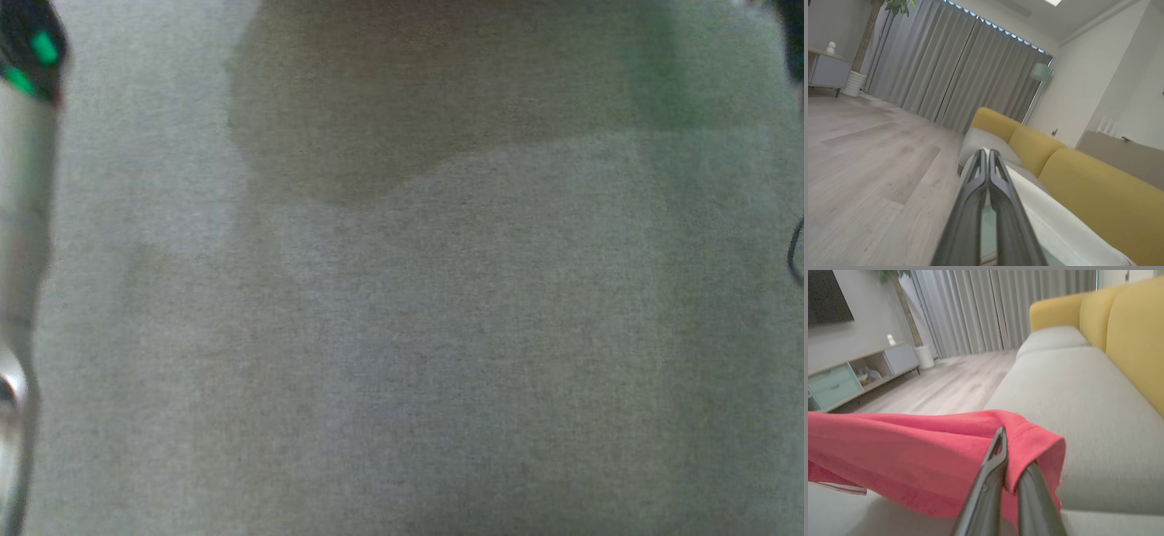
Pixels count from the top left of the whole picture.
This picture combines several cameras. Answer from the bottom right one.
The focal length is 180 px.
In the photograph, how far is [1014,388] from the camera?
0.74 m

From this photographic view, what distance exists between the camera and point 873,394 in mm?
2525

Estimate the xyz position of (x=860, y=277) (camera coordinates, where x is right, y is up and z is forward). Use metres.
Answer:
(-1.603, 1.603, 2.584)

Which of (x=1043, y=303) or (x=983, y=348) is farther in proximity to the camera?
(x=983, y=348)

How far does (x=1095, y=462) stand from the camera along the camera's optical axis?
0.35m

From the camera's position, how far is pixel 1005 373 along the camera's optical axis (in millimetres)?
2125

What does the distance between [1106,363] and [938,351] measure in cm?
348.1

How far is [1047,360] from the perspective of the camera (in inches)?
38.34

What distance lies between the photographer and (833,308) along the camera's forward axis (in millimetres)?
2173

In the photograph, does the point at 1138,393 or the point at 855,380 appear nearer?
the point at 1138,393

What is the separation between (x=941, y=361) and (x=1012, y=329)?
1411 millimetres

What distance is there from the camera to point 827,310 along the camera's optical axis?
212.1 centimetres

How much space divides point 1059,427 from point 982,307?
3.25 metres

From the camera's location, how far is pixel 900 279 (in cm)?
316.2

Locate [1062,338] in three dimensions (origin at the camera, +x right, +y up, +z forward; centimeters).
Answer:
(64.0, 54.2, 151.8)

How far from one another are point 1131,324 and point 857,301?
118.13 inches

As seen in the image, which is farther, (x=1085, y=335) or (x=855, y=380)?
(x=855, y=380)

